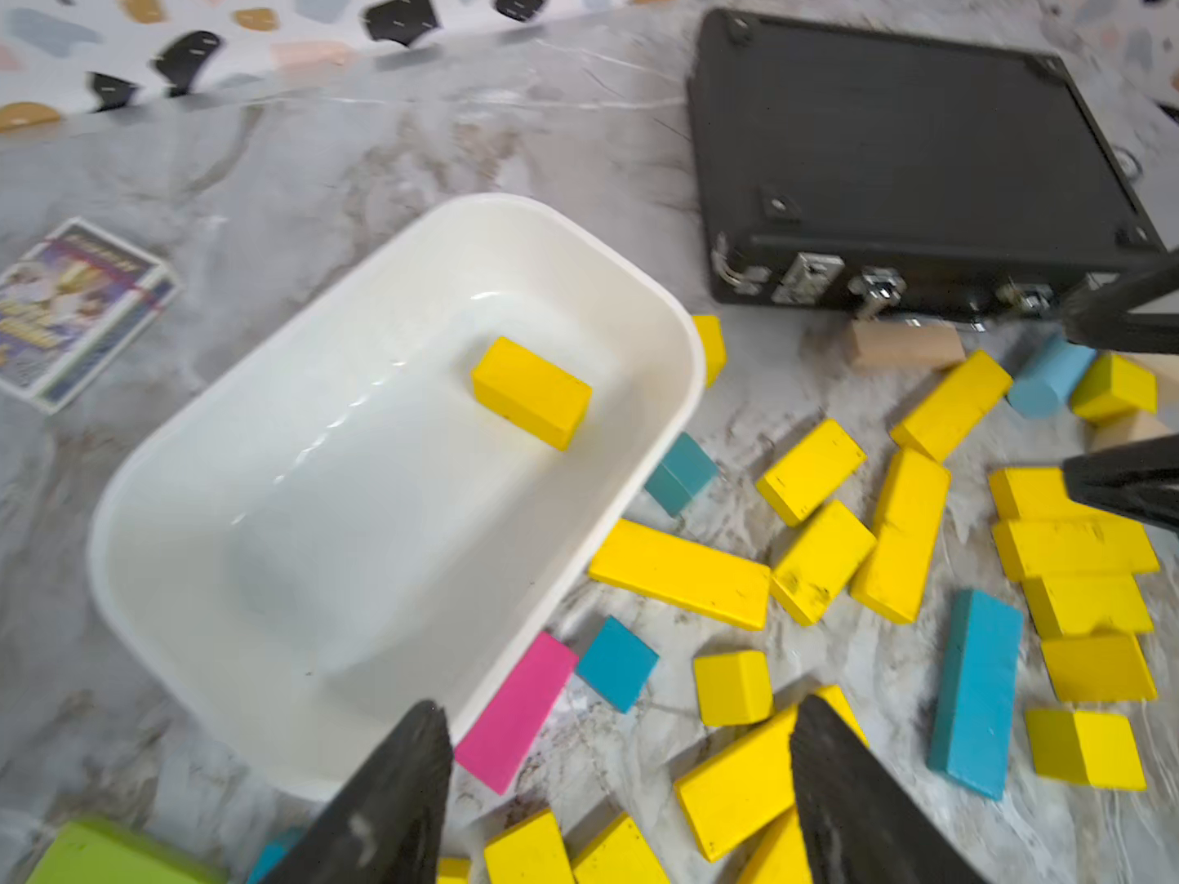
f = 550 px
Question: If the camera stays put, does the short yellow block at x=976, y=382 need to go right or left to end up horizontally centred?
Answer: Left.

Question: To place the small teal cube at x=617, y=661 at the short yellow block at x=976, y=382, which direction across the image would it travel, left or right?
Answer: Right.

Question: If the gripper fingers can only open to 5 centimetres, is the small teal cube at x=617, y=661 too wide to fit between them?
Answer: Nope.

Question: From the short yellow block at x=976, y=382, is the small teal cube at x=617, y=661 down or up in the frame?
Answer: Down.

